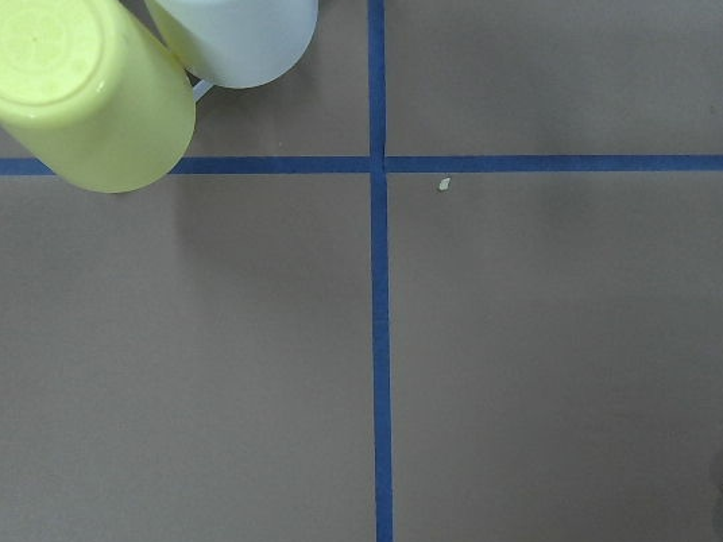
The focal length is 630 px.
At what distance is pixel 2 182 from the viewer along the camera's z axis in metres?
0.360

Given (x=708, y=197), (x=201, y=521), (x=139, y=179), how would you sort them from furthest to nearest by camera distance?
1. (x=708, y=197)
2. (x=201, y=521)
3. (x=139, y=179)

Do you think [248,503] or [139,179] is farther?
[248,503]

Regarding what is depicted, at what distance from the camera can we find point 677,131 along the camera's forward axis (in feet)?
1.249

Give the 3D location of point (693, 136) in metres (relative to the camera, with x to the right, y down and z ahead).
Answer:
(0.201, -0.081, 0.381)

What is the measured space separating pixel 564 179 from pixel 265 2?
0.707ft

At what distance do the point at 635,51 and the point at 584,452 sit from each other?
0.796 ft

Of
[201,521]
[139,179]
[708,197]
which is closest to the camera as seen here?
[139,179]

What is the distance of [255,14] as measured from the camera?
0.238 meters

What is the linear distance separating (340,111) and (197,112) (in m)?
0.083

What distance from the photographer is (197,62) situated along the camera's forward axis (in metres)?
0.273

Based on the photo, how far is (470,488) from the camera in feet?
1.198

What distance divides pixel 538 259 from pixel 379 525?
183 mm

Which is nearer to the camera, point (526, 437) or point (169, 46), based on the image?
point (169, 46)

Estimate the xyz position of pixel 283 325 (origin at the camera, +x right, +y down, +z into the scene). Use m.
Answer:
(-0.045, 0.032, 0.364)

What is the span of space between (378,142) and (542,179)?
0.330ft

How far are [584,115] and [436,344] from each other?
164 mm

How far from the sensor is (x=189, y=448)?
0.358m

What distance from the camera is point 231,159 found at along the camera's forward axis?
1.205ft

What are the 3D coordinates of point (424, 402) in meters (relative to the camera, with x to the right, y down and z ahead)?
(0.037, 0.077, 0.366)

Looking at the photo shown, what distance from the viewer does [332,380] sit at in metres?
0.364

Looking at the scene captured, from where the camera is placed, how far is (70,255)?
360 millimetres

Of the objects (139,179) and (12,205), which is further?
(12,205)
